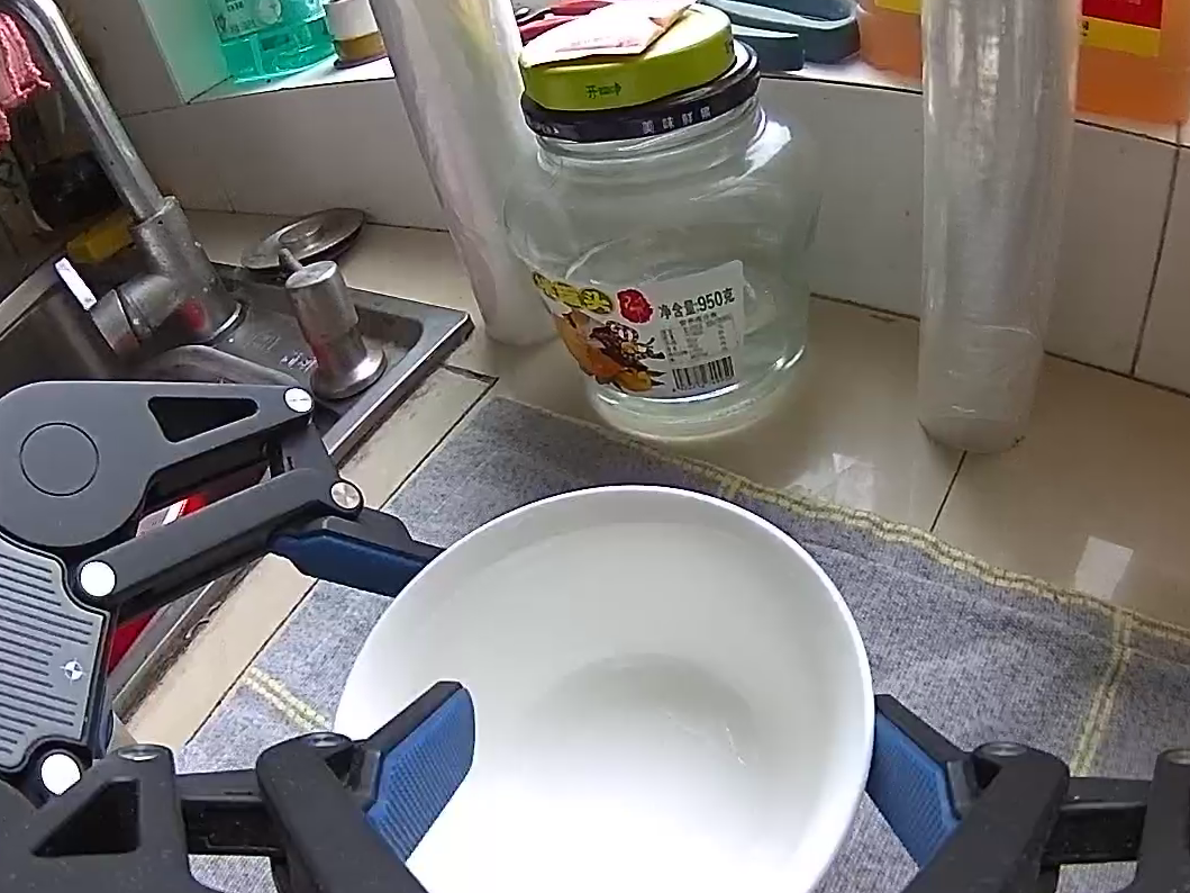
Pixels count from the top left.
1. To list the faucet ahead of the green-lidded jar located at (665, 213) when naming things across the image from one edge to the other, which edge, left or right, do you begin at?
left
2. If the gripper were lined up over the faucet but meant to reach the green-lidded jar, which way should it shift in the image, right or left?
right
3. Subtracting the camera distance of the green-lidded jar from that of the faucet, is the result positive or negative?
positive
4. If the faucet and the green-lidded jar swapped places, would the faucet end up farther from the camera than it is now?
no
